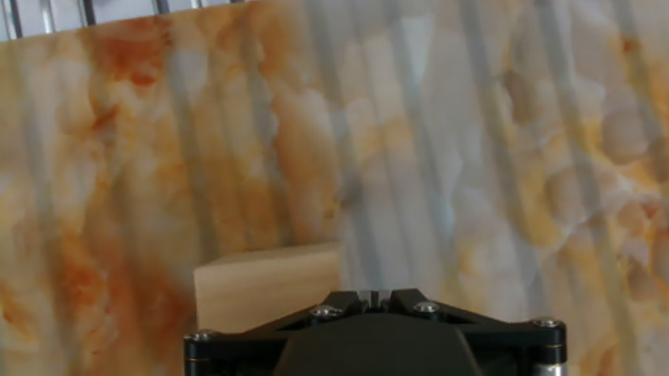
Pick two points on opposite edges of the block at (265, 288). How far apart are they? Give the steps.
Real span ≈ 5.9 cm
Opposite edges: (196, 297), (339, 280)
Span in the image = √((339 - 196)² + (297 - 280)²) = 144 px
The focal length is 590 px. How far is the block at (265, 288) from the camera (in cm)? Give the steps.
Distance from the camera = focal length × real span / span in the image = 590 × 5.9 / 144 = 24.2 cm
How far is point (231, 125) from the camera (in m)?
0.31
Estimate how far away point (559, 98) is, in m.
0.31
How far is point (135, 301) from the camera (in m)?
0.31
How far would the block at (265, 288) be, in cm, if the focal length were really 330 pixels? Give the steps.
Distance from the camera = focal length × real span / span in the image = 330 × 5.9 / 144 = 13.5 cm
